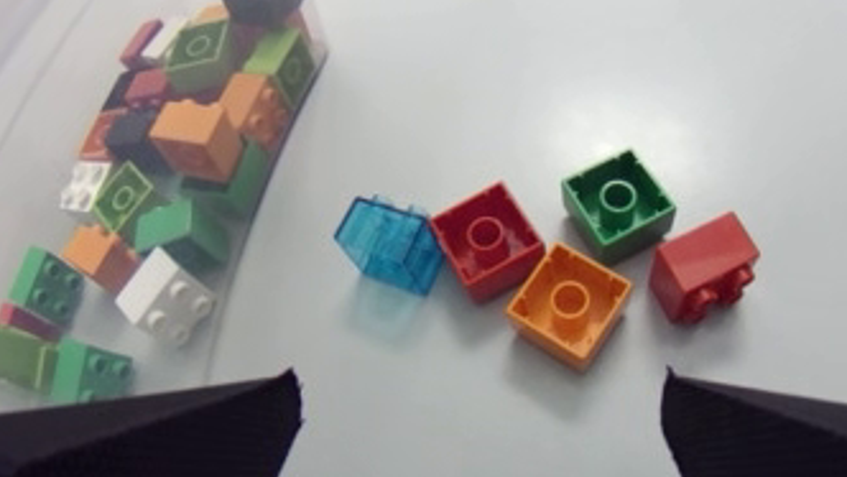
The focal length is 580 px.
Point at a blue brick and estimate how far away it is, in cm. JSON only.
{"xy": [386, 235], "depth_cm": 20.6}
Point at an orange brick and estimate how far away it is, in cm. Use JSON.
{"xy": [192, 139], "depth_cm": 20.1}
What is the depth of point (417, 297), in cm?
22.6
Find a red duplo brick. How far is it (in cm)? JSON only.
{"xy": [702, 261], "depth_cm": 18.0}
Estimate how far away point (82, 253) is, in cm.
15.0
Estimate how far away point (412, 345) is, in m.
0.217
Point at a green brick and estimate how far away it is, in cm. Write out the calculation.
Pixel: (618, 205)
Edge pixels: (597, 165), (642, 248)
Apparent size = √((642 - 597)² + (248 - 165)²) = 94 px
True size ≈ 3.6 cm
Depth = focal length × true size / apparent size = 580 × 3.6 / 94 = 22.2 cm
